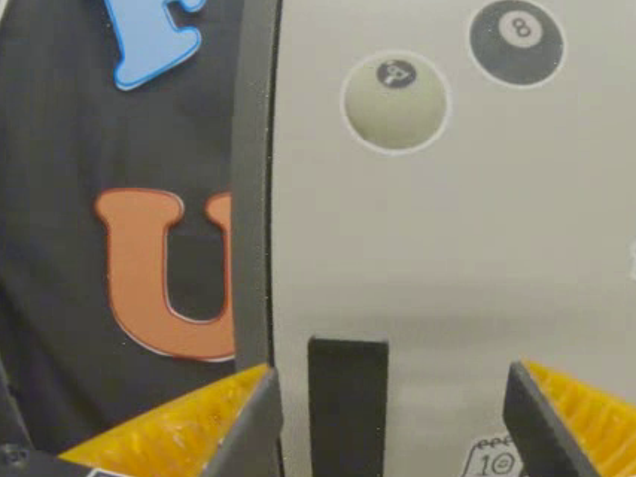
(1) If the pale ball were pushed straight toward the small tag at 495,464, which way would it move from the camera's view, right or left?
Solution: right
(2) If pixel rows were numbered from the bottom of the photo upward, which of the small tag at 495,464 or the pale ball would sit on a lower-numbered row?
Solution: the small tag
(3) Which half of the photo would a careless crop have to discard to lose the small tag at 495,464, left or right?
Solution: right
